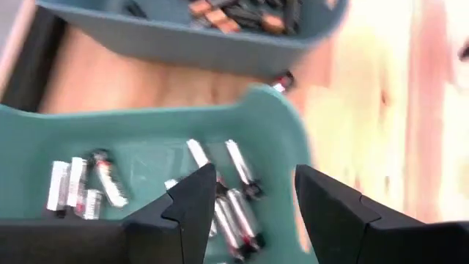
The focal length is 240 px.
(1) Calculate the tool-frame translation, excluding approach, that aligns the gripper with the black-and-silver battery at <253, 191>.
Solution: right by 3 millimeters, down by 51 millimeters
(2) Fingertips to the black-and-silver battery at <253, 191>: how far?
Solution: approx. 82 millimeters
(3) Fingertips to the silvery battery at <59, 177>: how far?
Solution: approx. 164 millimeters
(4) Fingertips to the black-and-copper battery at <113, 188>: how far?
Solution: approx. 137 millimeters
